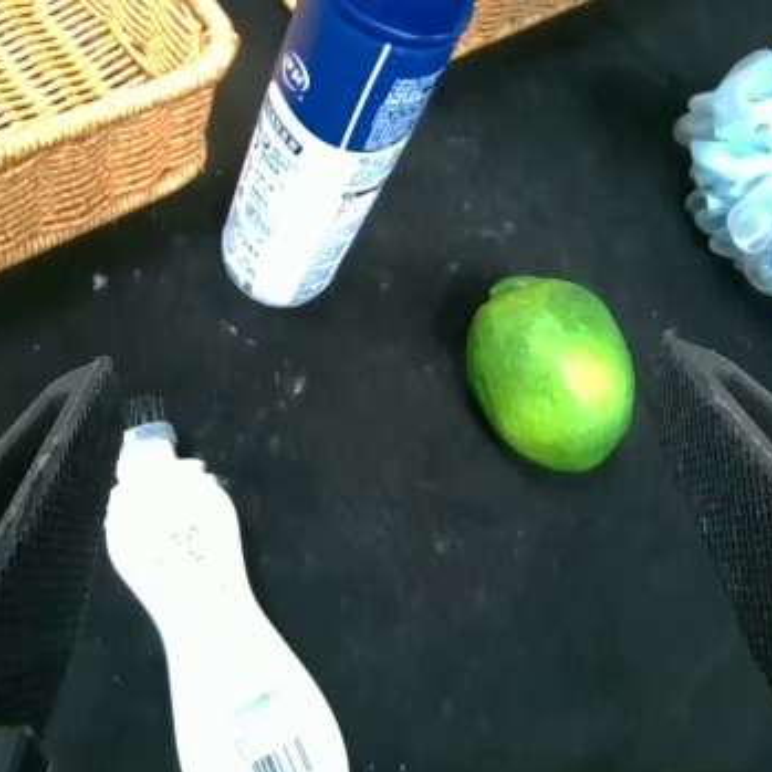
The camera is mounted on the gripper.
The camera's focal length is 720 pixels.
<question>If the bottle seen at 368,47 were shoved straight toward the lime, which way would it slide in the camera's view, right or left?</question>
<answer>Right.</answer>
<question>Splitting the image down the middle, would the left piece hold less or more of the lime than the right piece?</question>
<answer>Less.</answer>
